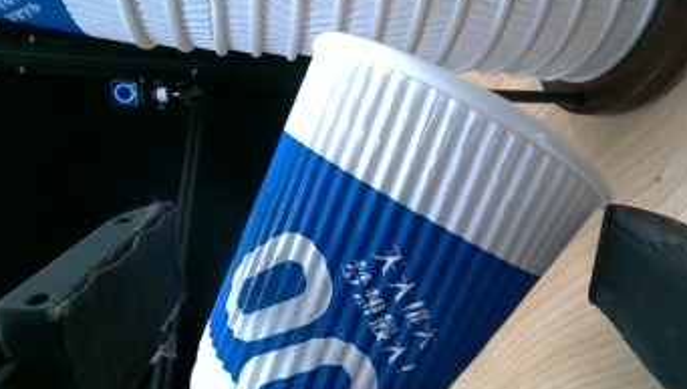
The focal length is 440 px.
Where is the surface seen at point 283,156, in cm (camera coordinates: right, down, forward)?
(-1.3, -0.8, 9.5)

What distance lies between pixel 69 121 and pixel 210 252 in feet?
1.988

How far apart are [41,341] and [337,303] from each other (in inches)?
1.84

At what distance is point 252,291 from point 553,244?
0.063m

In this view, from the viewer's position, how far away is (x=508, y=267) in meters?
0.085

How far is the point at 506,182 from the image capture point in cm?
7.7

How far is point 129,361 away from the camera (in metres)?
0.073

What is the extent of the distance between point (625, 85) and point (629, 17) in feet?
0.098

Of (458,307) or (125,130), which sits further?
(125,130)

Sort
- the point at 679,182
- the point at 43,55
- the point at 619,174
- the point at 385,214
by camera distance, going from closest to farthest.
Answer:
the point at 385,214
the point at 679,182
the point at 619,174
the point at 43,55

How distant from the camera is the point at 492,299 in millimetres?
87

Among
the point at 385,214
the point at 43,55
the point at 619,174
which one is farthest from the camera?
the point at 43,55

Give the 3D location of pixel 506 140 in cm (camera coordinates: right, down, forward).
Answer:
(2.8, -0.9, 7.5)

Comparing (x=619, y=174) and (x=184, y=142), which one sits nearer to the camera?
(x=619, y=174)

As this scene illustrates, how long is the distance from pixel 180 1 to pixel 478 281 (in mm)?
142

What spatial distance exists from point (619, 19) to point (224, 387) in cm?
20.2

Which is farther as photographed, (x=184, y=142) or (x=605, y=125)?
(x=184, y=142)

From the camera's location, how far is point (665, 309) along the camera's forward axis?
0.222 feet

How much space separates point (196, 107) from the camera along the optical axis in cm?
131.2

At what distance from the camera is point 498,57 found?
0.193m

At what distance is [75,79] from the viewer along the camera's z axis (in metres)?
1.330

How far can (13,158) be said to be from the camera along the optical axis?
4.109 ft

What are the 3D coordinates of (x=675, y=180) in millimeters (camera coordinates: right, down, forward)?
(140, -6, 181)
